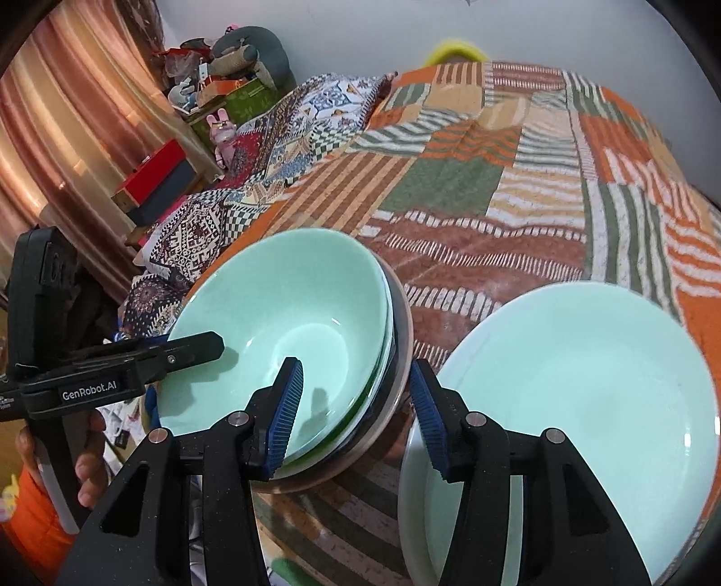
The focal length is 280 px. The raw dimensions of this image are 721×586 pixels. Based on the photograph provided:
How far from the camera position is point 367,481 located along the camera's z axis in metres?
0.117

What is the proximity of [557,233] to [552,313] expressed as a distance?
0.265ft

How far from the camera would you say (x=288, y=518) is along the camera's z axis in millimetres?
114

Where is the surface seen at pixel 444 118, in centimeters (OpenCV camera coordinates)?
(15.4, -30.6, 37.9)

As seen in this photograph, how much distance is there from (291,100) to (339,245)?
2.518ft

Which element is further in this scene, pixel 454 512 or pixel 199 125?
pixel 199 125

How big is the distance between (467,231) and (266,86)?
1.522 meters

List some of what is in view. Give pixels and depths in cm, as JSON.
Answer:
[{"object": "pale green bowl", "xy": [287, 325], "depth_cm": 18.1}]

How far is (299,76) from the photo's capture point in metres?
1.191

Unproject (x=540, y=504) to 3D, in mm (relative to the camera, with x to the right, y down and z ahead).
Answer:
(48, 52, 44)

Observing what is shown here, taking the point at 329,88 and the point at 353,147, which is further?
the point at 329,88

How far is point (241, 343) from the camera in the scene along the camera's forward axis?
178 mm

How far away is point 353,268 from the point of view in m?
0.144

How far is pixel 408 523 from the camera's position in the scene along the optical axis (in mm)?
83

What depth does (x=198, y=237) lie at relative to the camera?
1.924 feet

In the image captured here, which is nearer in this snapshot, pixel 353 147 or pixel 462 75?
pixel 353 147

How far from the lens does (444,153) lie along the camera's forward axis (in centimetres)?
27.4

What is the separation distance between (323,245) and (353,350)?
60 mm
